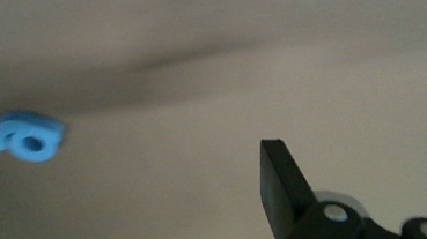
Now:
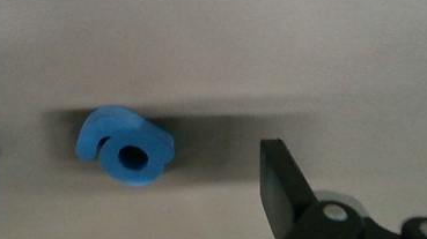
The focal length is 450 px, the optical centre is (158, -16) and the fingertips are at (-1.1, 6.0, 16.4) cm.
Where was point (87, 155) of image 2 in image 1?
[1, 146]
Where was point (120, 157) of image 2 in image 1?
[25, 144]
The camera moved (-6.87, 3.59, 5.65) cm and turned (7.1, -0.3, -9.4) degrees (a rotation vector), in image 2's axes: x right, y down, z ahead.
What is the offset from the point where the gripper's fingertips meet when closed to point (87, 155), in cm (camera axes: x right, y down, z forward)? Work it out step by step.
Same point in image 1: (1, 146)
Lens distortion: small
Corrected for the turn = (1, 146) rotated by (-7.1, 0.3, 9.4) degrees = (-34, 182)
Parallax in x = -34 − 87 = -121 px
Pixels from centre = -34 − 158 = -192 px
Depth = (focal length × move right − pixels from centre × move ahead) / parallax = (450 × (-6.87) − (-192) × 5.65) / (-121) = (-3091.5 − (-1084.8)) / (-121) = -2006.7 / (-121) = 16.6 cm
Right of the camera = (x − centre x) × depth / focal length = (87 − 158) × 16.6 / 450 = -2.6 cm
Down from the camera = (y − centre y) × depth / focal length = (155 − (-16)) × 16.6 / 450 = 6.3 cm
From the fingertips = (right, down, depth) − fingertips = (-2.6, 6.3, 16.6) − (-1.1, 6.0, 16.4) = (-1.5, 0.3, 0.2) cm
Is that point where the fingertips would close? yes
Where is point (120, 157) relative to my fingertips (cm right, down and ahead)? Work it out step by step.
Same point in image 1: (25, 144)
Lens distortion: small
Corrected for the turn = (25, 144) rotated by (-7.1, 0.3, 9.4) degrees = (-9, 184)
Parallax in x = -9 − 120 = -129 px
Pixels from centre = -9 − 158 = -167 px
Depth = (focal length × move right − pixels from centre × move ahead) / parallax = (450 × (-6.87) − (-167) × 5.65) / (-129) = (-3091.5 − (-943.55)) / (-129) = -2147.95 / (-129) = 16.7 cm
Right of the camera = (x − centre x) × depth / focal length = (120 − 158) × 16.7 / 450 = -1.4 cm
Down from the camera = (y − centre y) × depth / focal length = (157 − (-16)) × 16.7 / 450 = 6.4 cm
From the fingertips = (right, down, depth) − fingertips = (-1.4, 6.4, 16.7) − (-1.1, 6.0, 16.4) = (-0.3, 0.4, 0.3) cm
Is that point where the fingertips would close? yes
